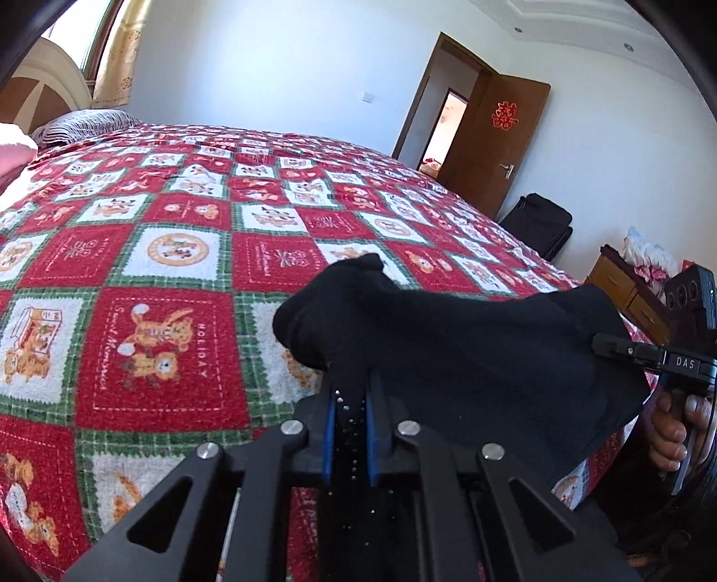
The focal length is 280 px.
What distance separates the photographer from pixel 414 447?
69 mm

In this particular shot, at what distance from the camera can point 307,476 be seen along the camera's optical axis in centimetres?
6.2

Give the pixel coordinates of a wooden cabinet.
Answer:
(628,291)

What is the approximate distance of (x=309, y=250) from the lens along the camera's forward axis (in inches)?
10.08

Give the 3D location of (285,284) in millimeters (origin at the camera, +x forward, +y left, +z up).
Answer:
(201, 48, 15)

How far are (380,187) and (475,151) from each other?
2536 mm

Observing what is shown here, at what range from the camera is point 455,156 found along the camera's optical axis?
2.583 meters

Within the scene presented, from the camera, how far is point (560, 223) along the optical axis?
1670 mm

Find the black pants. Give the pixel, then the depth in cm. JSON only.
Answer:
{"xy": [453, 340], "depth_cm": 15.4}

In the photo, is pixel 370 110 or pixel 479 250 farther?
pixel 370 110

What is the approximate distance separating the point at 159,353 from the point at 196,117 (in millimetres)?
2292

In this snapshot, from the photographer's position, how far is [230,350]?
0.139 m

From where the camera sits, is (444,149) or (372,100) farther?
(444,149)

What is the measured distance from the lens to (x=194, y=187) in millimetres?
303

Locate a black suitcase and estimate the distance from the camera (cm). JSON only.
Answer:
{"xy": [538, 224], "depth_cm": 181.1}

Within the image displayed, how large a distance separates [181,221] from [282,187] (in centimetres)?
22.4

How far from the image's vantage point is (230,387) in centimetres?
12.3

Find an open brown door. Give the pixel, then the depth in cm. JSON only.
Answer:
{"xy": [498, 139], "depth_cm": 203.5}

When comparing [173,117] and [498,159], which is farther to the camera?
[498,159]

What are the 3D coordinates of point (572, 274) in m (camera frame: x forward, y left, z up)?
(1.651, -1.769, 0.251)

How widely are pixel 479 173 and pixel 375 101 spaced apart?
1.243 meters
